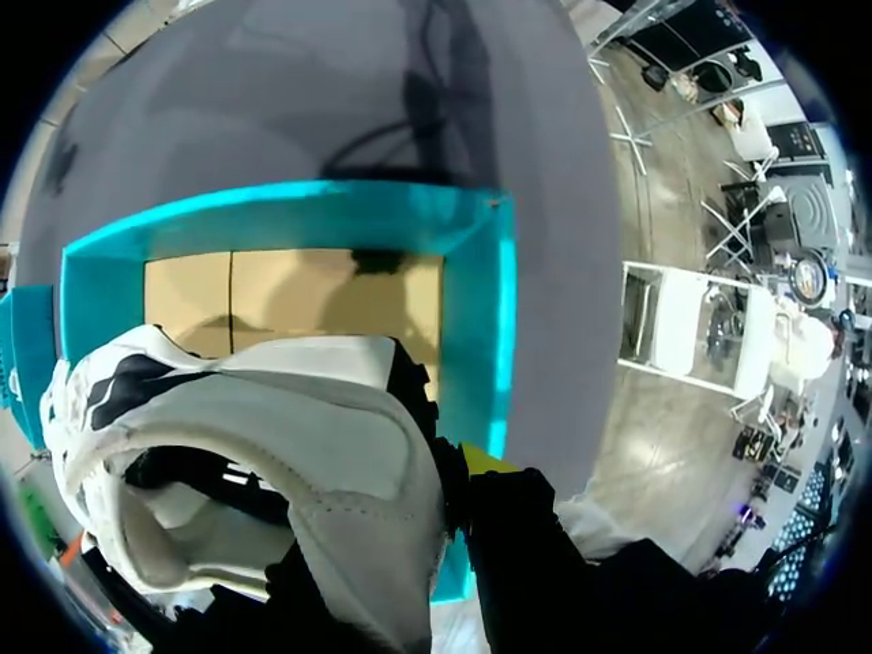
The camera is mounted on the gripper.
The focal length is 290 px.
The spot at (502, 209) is 14.0cm above the tabletop.
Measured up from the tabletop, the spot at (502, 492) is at 20.6cm.
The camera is 26.7cm above the tabletop.
